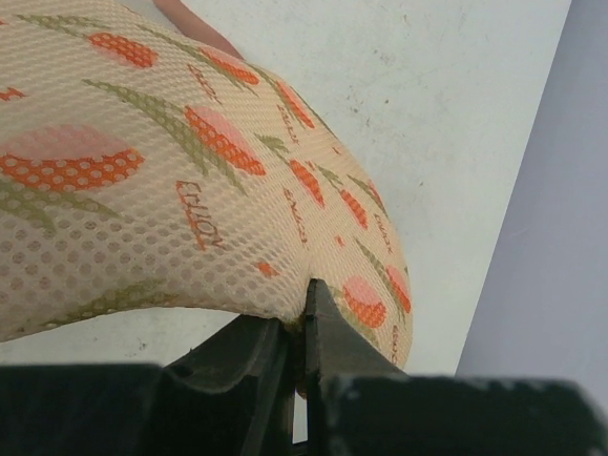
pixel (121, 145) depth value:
0.110 metres
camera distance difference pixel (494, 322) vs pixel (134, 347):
0.365 metres
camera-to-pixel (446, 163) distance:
0.499 metres
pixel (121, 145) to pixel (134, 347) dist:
0.229 metres
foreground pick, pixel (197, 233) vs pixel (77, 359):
pixel (197, 233)
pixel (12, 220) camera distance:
0.091 metres
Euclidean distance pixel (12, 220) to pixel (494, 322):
0.687 metres
